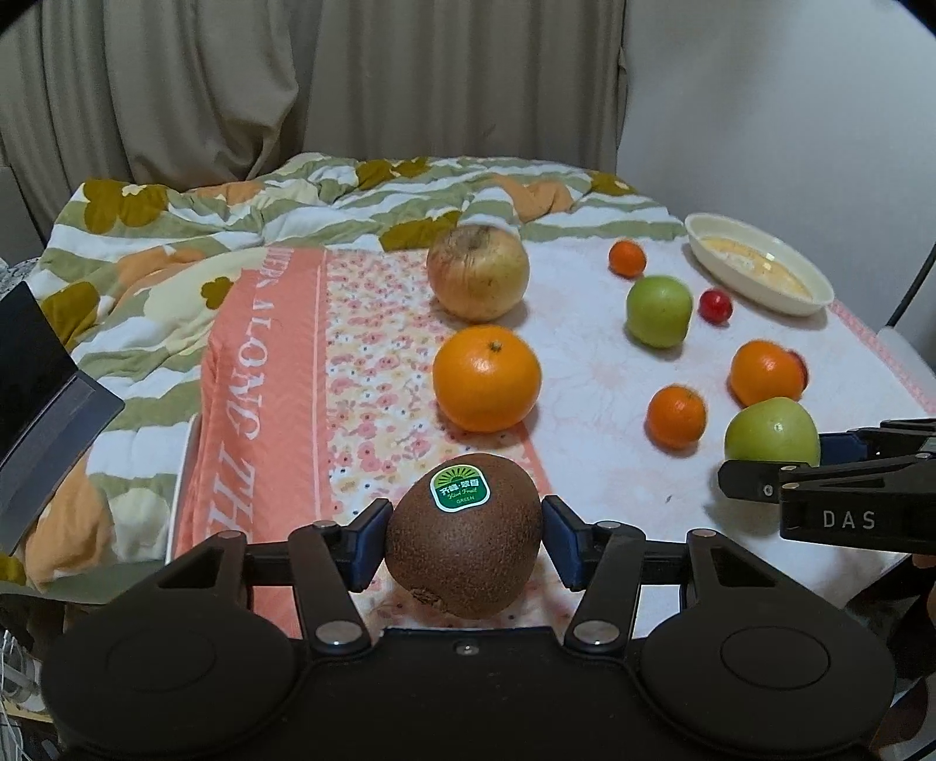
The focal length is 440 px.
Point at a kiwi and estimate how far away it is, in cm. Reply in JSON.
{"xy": [463, 548], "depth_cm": 12.6}
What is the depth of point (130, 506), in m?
0.41
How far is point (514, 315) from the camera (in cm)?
31.9
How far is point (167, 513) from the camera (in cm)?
42.6
